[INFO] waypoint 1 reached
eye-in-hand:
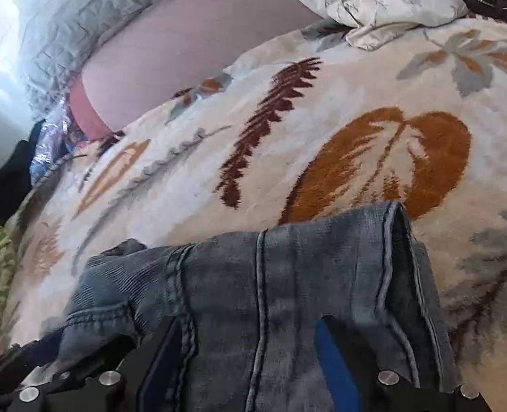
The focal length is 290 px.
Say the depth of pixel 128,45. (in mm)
432 mm
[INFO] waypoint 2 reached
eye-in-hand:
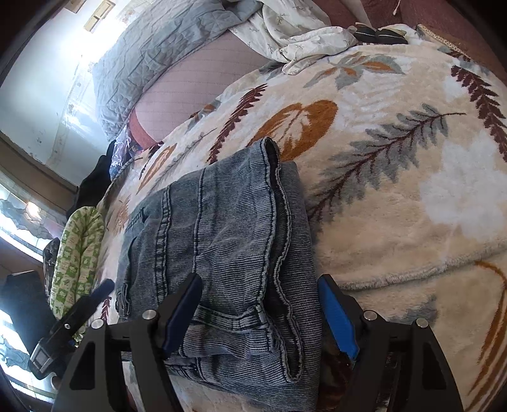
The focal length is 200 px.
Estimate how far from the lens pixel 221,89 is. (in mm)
422 mm
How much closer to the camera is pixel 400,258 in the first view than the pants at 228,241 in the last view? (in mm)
32 mm
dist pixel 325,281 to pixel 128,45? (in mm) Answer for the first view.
521 mm
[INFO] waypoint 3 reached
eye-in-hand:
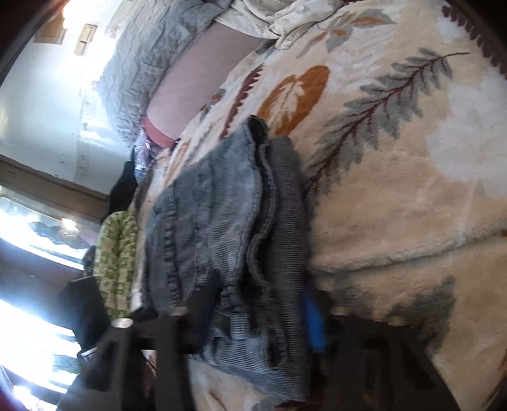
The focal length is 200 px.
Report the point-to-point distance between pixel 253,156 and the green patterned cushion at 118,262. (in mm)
682 mm
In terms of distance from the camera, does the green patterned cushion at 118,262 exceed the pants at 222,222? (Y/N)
Y
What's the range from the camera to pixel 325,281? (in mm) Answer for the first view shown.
112 mm
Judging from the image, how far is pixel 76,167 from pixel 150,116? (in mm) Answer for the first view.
209 mm
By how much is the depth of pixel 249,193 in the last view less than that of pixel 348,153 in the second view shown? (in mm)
34 mm
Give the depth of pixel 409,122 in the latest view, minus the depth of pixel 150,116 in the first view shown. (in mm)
-393 mm
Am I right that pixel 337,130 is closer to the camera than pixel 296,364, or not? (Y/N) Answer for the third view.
N
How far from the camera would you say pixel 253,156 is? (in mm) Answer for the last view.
128 mm
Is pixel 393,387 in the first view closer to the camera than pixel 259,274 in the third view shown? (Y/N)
Y
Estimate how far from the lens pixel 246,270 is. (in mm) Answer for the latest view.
99 mm
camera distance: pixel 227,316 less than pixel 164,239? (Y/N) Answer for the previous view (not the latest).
Y
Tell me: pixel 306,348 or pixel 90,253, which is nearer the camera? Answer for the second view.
pixel 306,348
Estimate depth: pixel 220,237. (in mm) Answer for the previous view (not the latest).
140 mm
